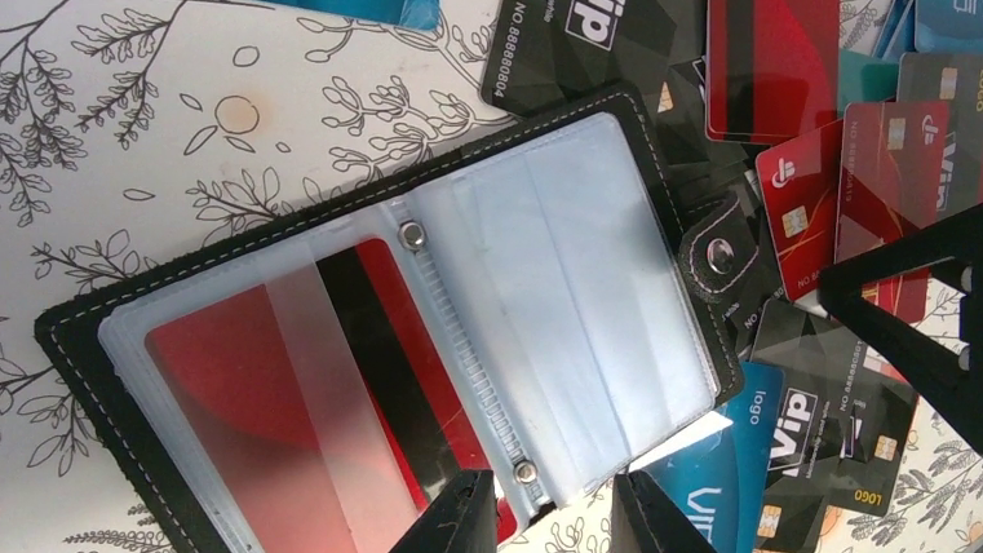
**In the picture, would the card holder located at (446,326) be moved right or left to get to the large blue VIP card located at (709,474)?
(1) right (2) left**
1

**The gripper won't move. Which way, right or left in this image, does the red VIP card located at (800,163) have to travel to get in line with it?
(1) left (2) right**
1

**For moving the red VIP card located at (800,163) to the card holder located at (446,326), state the direction in the image: up or down.
(1) down (2) up**
1

**Does the red VIP card located at (800,163) need to move down or up in the image so that it reaches the large blue VIP card located at (709,474)?
(1) up (2) down**
2

